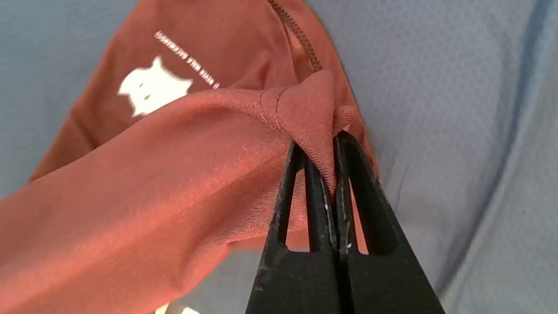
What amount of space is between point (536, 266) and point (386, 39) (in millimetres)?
211

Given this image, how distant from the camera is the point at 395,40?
0.276 meters

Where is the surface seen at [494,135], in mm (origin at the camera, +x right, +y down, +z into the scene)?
(164, -16, 273)

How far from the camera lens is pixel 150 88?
310 millimetres

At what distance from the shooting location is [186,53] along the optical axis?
0.295m

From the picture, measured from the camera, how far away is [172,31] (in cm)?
29.3

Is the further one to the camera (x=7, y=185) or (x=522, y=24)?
(x=7, y=185)

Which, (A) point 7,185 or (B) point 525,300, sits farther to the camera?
(A) point 7,185

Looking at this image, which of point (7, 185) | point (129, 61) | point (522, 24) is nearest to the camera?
point (522, 24)

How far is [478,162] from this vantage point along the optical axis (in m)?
0.285

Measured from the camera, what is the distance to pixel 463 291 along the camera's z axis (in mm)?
303

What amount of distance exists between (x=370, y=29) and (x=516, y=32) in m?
0.100

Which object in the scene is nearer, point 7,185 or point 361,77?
point 361,77

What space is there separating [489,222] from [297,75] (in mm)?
190

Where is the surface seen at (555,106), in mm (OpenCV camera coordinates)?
(190, -35, 244)

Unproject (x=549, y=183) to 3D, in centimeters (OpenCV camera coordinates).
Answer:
(19.7, 1.9, 26.0)

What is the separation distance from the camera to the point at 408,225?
1.016 ft

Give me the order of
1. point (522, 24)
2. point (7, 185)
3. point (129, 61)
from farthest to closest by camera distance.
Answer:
point (7, 185) → point (129, 61) → point (522, 24)

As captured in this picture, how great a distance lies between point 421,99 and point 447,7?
0.070 meters

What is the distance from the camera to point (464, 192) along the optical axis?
294 mm

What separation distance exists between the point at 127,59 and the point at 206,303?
0.247 metres

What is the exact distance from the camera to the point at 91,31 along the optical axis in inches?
13.83

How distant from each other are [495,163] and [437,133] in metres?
0.048
